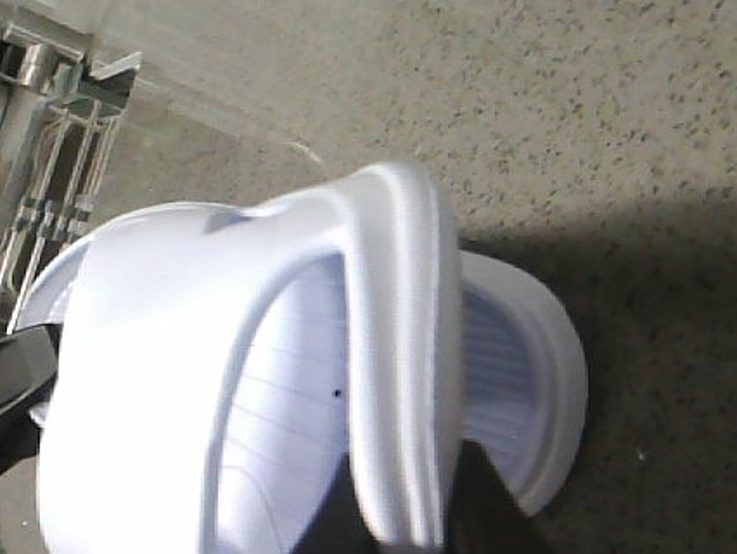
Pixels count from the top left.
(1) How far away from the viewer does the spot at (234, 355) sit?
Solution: 14.0 cm
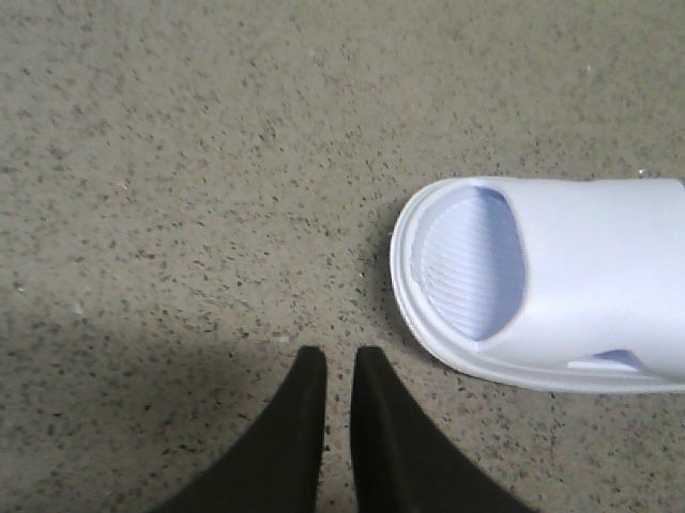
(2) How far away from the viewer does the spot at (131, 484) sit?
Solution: 17.7 cm
